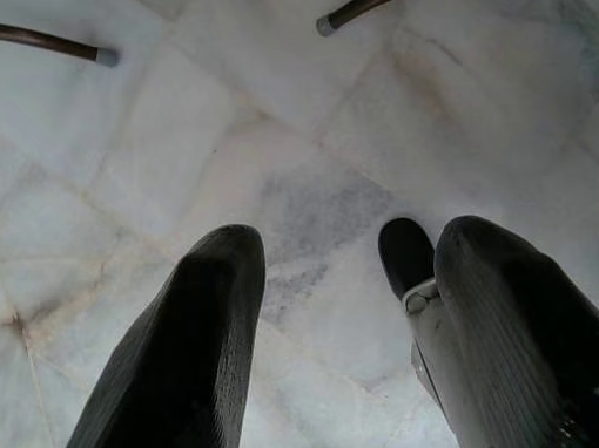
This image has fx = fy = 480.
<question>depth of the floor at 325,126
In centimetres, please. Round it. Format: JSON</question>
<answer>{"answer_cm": 68}</answer>
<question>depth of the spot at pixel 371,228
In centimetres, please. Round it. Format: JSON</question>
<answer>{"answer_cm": 67}</answer>
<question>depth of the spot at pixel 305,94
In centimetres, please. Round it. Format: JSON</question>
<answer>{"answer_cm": 68}</answer>
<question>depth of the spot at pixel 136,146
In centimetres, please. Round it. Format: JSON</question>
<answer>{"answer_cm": 72}</answer>
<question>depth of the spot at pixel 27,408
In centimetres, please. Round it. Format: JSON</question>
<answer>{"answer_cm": 76}</answer>
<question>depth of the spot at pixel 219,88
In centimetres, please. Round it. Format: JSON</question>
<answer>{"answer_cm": 70}</answer>
